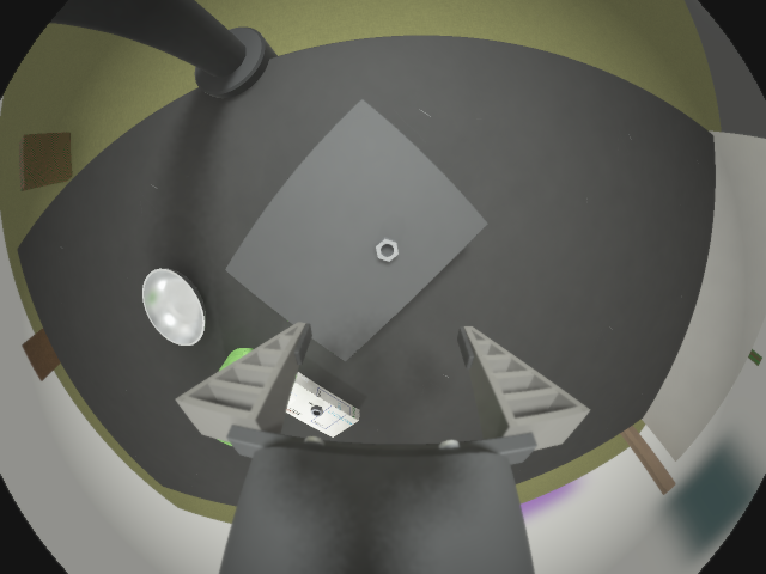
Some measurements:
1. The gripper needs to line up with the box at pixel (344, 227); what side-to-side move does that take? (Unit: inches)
1.3 to the left
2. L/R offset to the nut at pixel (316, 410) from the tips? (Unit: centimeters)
9.7 to the left
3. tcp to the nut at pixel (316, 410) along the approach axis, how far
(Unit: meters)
0.116
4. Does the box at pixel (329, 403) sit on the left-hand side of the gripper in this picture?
Yes
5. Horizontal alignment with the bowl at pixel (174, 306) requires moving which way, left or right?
left
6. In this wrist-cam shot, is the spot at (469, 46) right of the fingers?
Yes
